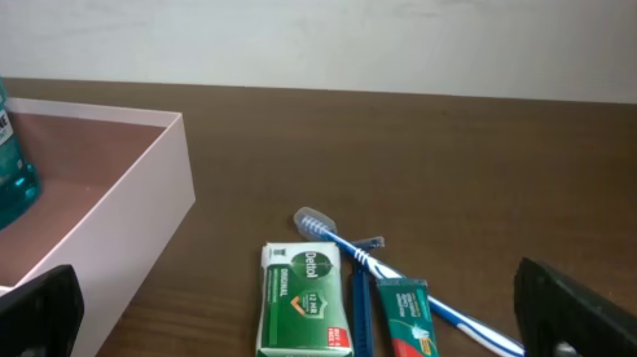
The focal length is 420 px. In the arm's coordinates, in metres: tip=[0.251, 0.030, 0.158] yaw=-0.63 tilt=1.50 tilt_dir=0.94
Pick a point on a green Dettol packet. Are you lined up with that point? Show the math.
Green Dettol packet: at (304, 340)
Where the gripper would land if it went straight down: below the picture
Offset right in the picture ≈ 0.010 m
Offset up in the picture ≈ 0.085 m
Picture right, in the arm's axes = (cos(yaw), sin(yaw)) = (cos(-0.63), sin(-0.63)) = (0.808, -0.589)
Picture up, in the arm's axes = (-sin(yaw), cos(yaw)) = (0.589, 0.808)
Move = offset right * picture right + offset up * picture up = 0.010 * (0.808, -0.589) + 0.085 * (0.589, 0.808) = (0.058, 0.063) m
New position = tip + move = (0.251, 0.030) + (0.058, 0.063) = (0.309, 0.093) m
Length of the move = sqrt(0.058^2 + 0.063^2) = 0.086 m
Lined up (within 0.02 m)? 0.086 >= 0.02, so no
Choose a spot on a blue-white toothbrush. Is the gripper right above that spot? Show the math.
Blue-white toothbrush: at (316, 225)
Where the gripper would land if it went straight down: below the picture
Offset right in the picture ≈ 0.024 m
Offset up in the picture ≈ 0.192 m
Picture right, in the arm's axes = (cos(yaw), sin(yaw)) = (cos(-0.63), sin(-0.63)) = (0.808, -0.589)
Picture up, in the arm's axes = (-sin(yaw), cos(yaw)) = (0.589, 0.808)
Move = offset right * picture right + offset up * picture up = 0.024 * (0.808, -0.589) + 0.192 * (0.589, 0.808) = (0.132, 0.141) m
New position = tip + move = (0.251, 0.030) + (0.132, 0.141) = (0.383, 0.171) m
Length of the move = sqrt(0.132^2 + 0.141^2) = 0.193 m
Lined up (within 0.02 m)? 0.193 >= 0.02, so no
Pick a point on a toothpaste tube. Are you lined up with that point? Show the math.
Toothpaste tube: at (403, 291)
Where the gripper would land if it went straight down: below the picture
Offset right in the picture ≈ 0.078 m
Offset up in the picture ≈ 0.130 m
Picture right, in the arm's axes = (cos(yaw), sin(yaw)) = (cos(-0.63), sin(-0.63)) = (0.808, -0.589)
Picture up, in the arm's axes = (-sin(yaw), cos(yaw)) = (0.589, 0.808)
Move = offset right * picture right + offset up * picture up = 0.078 * (0.808, -0.589) + 0.130 * (0.589, 0.808) = (0.140, 0.059) m
New position = tip + move = (0.251, 0.030) + (0.140, 0.059) = (0.391, 0.089) m
Length of the move = sqrt(0.140^2 + 0.059^2) = 0.152 m
Lined up (within 0.02 m)? 0.152 >= 0.02, so no
